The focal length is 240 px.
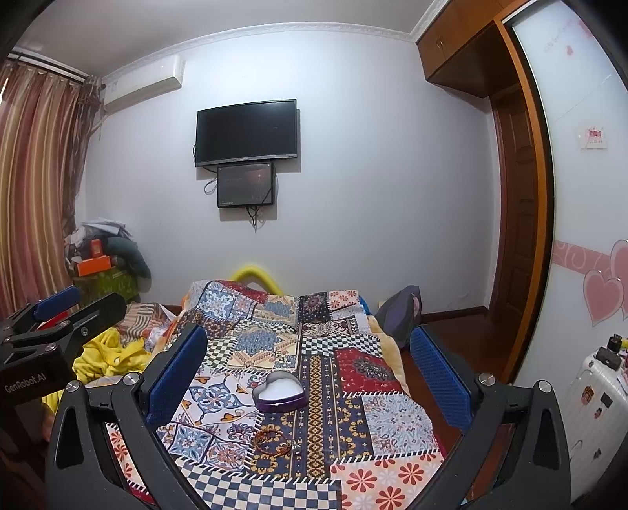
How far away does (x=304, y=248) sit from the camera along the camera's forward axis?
5.599ft

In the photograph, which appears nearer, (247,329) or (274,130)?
(247,329)

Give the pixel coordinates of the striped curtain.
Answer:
[35, 177]

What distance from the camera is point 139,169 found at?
61.14 inches

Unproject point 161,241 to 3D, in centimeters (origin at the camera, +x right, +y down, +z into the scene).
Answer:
(-115.0, -14.2, 167.9)

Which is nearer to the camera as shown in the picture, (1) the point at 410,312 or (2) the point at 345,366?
(2) the point at 345,366

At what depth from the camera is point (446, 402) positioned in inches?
2.88

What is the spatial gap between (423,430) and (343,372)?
0.227 meters

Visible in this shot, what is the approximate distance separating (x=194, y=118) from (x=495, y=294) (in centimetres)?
290.4

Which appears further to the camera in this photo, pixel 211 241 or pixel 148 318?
pixel 211 241

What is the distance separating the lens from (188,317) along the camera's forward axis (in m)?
0.813

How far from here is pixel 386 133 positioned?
153.2 centimetres

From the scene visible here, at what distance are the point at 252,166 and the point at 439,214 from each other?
143.0cm

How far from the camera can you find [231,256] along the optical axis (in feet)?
5.617

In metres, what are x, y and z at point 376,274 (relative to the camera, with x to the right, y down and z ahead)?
(0.521, 0.107, 1.752)

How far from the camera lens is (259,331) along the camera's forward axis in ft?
2.234

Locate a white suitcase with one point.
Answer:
(597, 396)

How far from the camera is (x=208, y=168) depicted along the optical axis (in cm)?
157.8

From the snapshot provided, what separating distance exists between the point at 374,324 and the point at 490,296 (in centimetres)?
168.4
